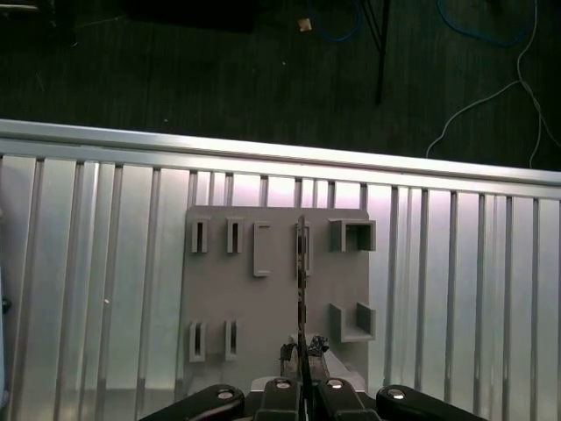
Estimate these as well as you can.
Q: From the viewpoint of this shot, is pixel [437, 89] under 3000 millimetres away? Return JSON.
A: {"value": true}
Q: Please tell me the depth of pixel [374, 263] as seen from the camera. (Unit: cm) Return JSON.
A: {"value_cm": 40.9}
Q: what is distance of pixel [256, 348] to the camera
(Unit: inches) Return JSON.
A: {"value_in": 14.9}
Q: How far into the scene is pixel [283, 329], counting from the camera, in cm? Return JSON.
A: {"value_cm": 38.4}
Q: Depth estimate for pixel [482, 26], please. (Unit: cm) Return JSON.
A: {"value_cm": 139.5}
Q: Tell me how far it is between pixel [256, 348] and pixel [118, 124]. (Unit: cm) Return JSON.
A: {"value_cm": 101.8}
